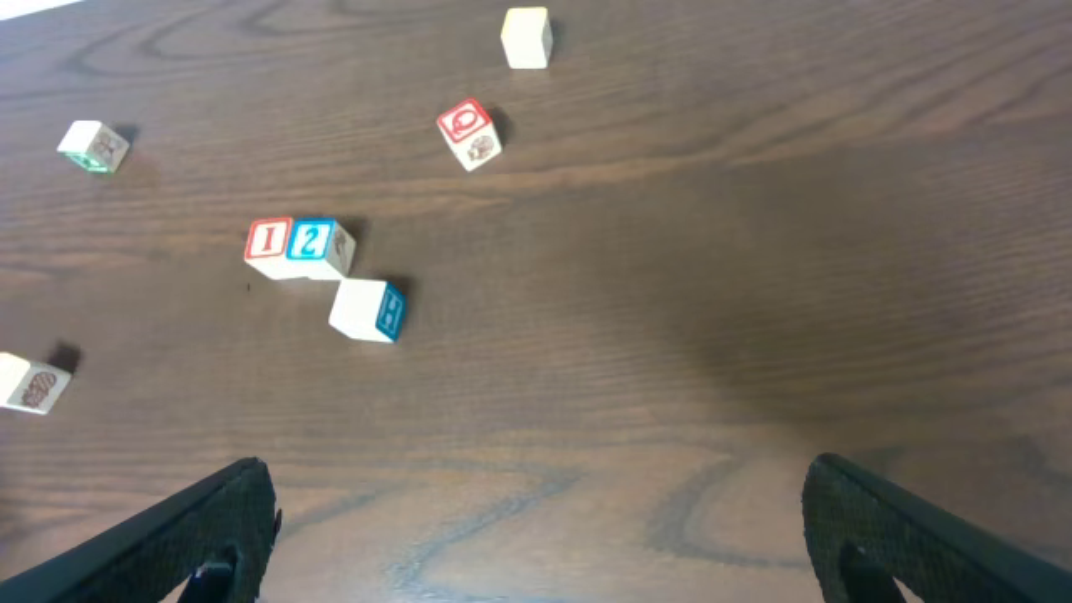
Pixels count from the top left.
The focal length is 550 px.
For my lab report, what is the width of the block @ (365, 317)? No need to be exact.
It's about 4 cm across.
